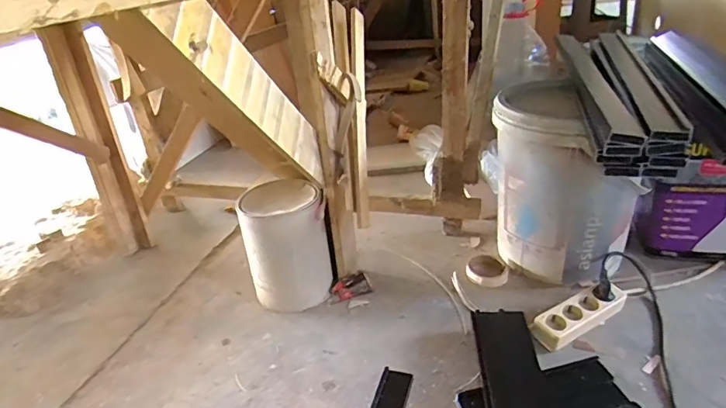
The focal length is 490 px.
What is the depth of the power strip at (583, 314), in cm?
93.2
